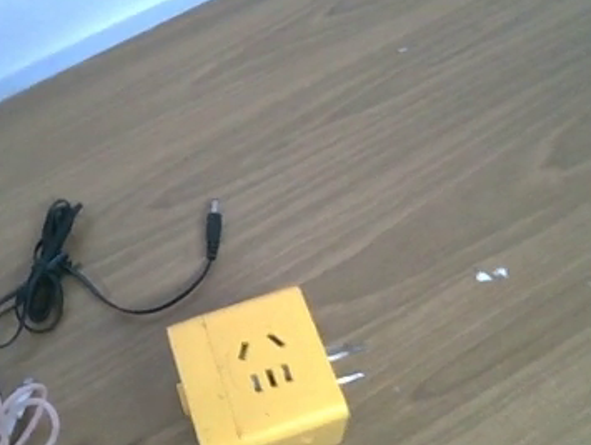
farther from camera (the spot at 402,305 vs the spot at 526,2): The spot at 526,2.
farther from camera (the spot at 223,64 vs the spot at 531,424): The spot at 223,64.
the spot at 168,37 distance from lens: 43 cm.
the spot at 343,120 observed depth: 40 cm.
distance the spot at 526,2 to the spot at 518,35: 3 cm.
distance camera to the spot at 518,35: 43 cm.
